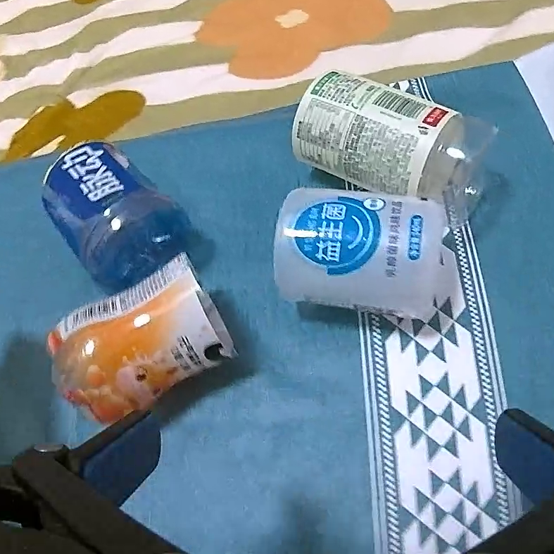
Which of the orange-wrapped pouch bottle at column 117, row 351 or the blue logo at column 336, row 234 survives longer if the picture is cropped upward from its bottom?
A) the orange-wrapped pouch bottle
B) the blue logo
Answer: B) the blue logo
Scanning the photo from its right edge to its left, does the centre come before or after the orange-wrapped pouch bottle at column 117, row 351?
A) before
B) after
Answer: A) before
If you traced a finger across the picture starting from its right side, would it hit the blue logo after the orange-wrapped pouch bottle at column 117, row 351?
A) no
B) yes
Answer: A) no
